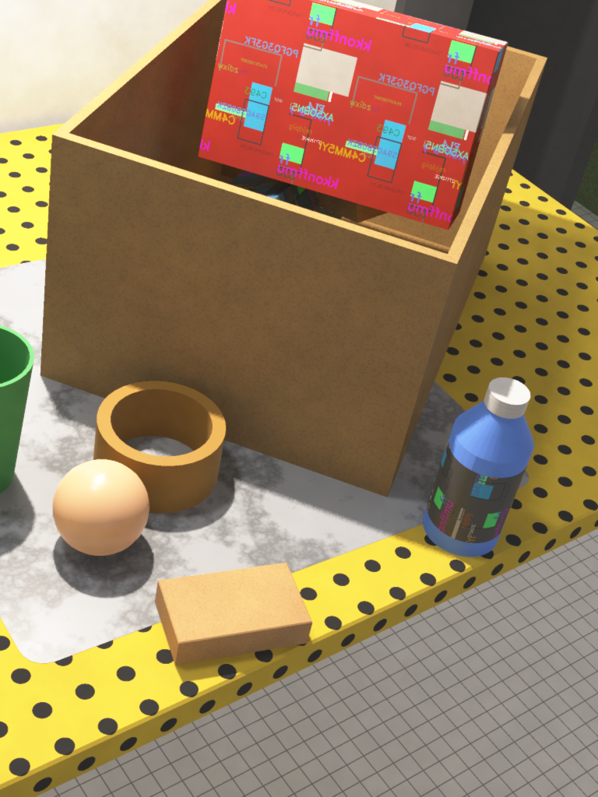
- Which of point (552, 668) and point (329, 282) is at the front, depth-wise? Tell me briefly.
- Point (329, 282).
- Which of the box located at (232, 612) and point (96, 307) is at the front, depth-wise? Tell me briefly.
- The box located at (232, 612).
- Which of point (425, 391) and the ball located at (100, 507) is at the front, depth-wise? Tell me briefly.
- The ball located at (100, 507).
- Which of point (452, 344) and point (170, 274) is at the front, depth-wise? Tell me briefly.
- Point (170, 274).
